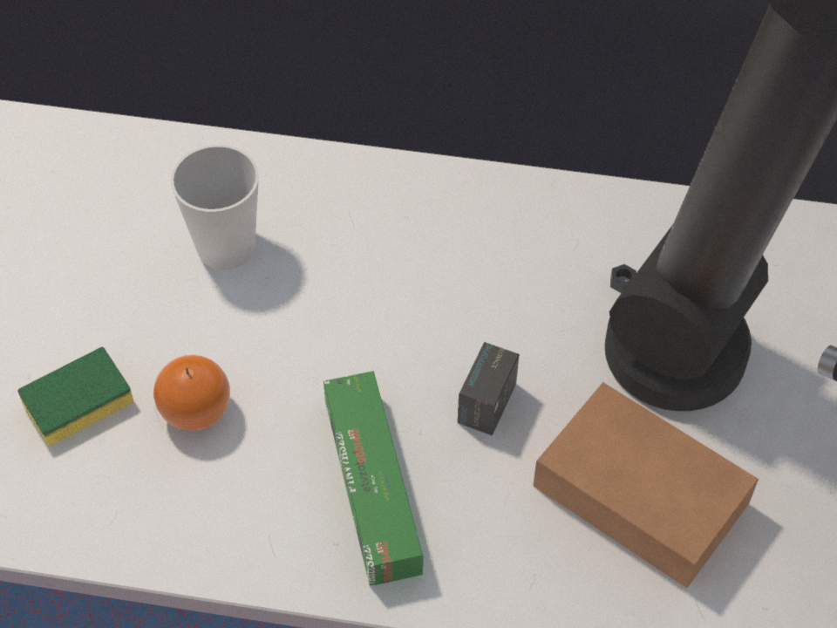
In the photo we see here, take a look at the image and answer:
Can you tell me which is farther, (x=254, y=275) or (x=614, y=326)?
(x=254, y=275)

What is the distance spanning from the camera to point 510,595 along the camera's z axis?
4.501 feet

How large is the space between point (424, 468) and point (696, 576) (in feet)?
0.902

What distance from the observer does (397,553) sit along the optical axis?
1352 millimetres

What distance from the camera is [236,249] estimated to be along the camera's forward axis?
1558 mm

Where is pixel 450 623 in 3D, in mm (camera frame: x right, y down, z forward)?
(29, 279, 1356)

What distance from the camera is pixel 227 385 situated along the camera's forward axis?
145.2 centimetres

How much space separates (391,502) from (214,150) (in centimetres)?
41.9

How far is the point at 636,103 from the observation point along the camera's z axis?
6.210 ft

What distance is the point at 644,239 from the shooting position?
161.2 cm

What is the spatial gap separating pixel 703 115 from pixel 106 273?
0.781m

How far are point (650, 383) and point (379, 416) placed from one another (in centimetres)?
26.7

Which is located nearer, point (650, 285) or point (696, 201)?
point (696, 201)

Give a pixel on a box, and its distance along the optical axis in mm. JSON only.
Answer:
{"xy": [487, 388], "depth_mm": 1437}

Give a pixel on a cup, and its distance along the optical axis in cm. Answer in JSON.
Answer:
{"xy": [214, 189], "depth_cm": 157.9}

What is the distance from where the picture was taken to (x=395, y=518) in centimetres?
137.2

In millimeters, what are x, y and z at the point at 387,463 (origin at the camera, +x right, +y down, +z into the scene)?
(-29, 140, 1406)

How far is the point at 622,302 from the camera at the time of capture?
4.637ft

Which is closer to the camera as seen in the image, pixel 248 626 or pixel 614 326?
pixel 614 326
